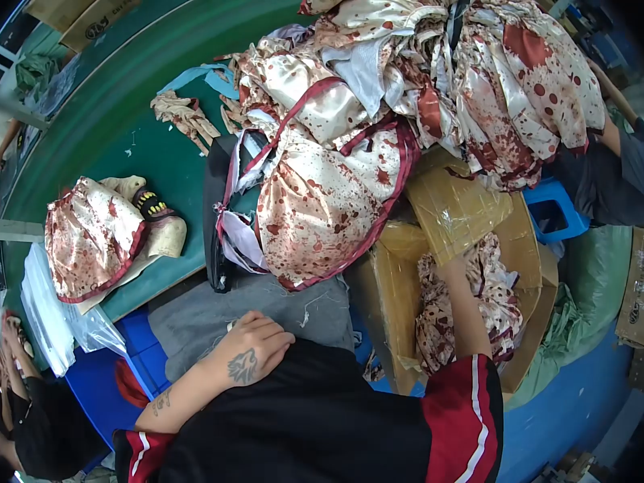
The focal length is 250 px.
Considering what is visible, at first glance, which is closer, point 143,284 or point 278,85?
point 278,85

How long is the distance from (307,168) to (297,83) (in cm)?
11.1

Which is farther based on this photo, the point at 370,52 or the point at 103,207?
the point at 103,207

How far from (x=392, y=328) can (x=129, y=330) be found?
0.647 meters

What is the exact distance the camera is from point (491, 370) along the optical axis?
328mm

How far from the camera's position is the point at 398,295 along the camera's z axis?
0.596m

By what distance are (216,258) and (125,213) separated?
0.155 m

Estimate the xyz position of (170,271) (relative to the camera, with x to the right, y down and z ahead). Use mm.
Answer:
(-243, 48, 343)

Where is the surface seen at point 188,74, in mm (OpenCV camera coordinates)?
(-252, -327, 346)

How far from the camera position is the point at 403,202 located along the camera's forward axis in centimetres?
57.7

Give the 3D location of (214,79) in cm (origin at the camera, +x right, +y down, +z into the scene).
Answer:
(-18.9, -29.6, 34.7)

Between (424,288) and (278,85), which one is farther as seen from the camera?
(424,288)

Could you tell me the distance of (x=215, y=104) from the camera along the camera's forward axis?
349 mm

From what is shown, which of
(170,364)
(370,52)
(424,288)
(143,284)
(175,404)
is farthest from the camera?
(424,288)

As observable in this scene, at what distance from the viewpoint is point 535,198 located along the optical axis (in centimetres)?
71.6

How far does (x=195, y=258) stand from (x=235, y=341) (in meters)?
0.143

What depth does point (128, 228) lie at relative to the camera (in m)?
0.272

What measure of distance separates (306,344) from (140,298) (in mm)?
303

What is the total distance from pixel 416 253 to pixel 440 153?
0.992 ft

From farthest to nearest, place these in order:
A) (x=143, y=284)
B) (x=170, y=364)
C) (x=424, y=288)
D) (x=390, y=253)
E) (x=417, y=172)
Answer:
(x=424, y=288), (x=390, y=253), (x=417, y=172), (x=170, y=364), (x=143, y=284)

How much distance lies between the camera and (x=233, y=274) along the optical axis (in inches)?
16.99

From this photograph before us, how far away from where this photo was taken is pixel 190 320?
0.434 meters

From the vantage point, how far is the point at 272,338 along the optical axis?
30.8 centimetres
